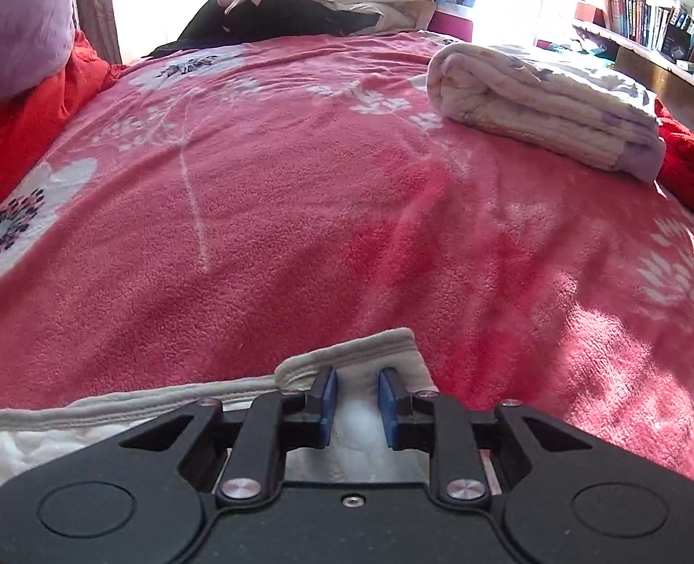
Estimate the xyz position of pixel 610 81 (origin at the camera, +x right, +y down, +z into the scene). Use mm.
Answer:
(263, -204, 273)

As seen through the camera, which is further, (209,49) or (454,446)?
(209,49)

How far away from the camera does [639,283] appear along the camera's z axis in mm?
190

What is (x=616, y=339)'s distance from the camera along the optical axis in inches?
6.35

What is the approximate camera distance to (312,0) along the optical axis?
650 millimetres

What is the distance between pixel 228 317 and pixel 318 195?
0.100 metres

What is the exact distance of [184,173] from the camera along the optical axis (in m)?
0.252

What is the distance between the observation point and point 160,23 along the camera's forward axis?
2104 mm

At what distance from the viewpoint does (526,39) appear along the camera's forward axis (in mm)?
1225

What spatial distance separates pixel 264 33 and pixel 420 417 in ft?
2.586

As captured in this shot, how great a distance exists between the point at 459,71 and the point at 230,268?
0.268 m

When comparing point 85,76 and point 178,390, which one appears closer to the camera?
point 178,390

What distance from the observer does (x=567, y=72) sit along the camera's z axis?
0.274 m

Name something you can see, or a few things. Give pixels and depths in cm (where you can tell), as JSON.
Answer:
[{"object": "white quilted garment", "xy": [21, 450]}, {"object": "folded pale quilt", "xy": [546, 109], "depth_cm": 27.9}, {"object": "lilac pillow", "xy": [0, 27]}, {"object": "bookshelf", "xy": [667, 22]}, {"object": "pink floral blanket", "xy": [301, 215], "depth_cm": 21.4}]

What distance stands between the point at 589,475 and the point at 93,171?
14.93 inches

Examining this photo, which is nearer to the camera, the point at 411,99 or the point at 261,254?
the point at 261,254

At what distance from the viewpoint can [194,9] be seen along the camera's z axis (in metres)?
2.174

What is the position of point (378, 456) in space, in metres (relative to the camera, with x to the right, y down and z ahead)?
(0.010, 0.058, 0.117)
